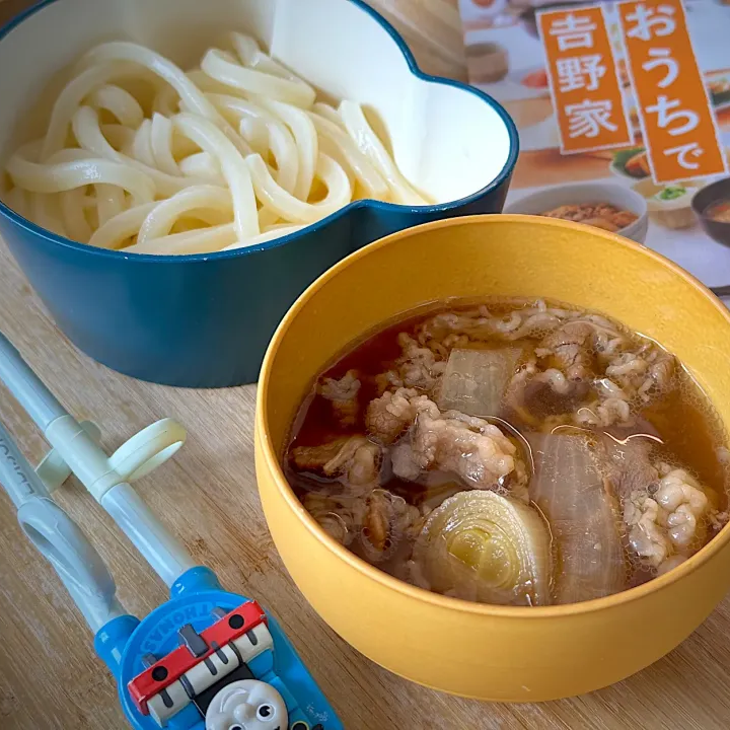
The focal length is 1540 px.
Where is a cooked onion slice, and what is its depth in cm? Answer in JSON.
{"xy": [577, 519], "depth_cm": 37.0}
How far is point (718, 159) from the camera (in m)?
0.500
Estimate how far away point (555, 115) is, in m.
0.512
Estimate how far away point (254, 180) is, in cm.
45.8
